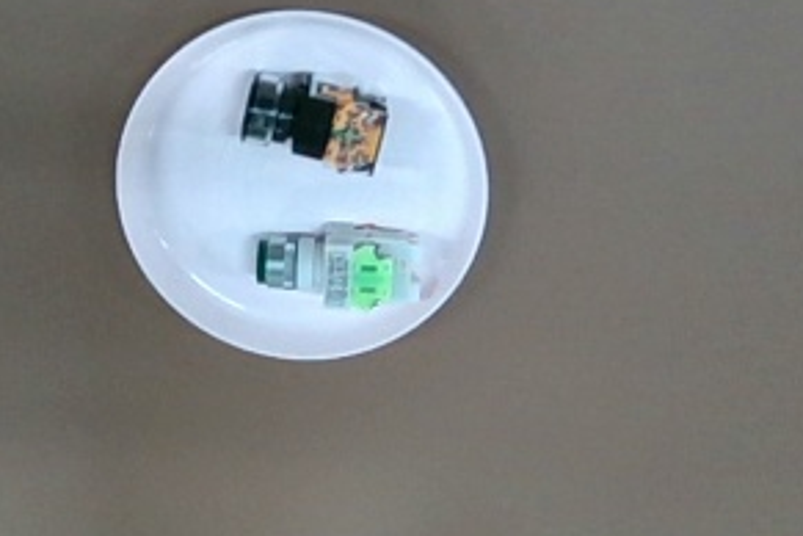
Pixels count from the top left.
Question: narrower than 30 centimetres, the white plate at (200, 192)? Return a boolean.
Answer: True

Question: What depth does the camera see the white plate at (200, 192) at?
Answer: 54.6 centimetres

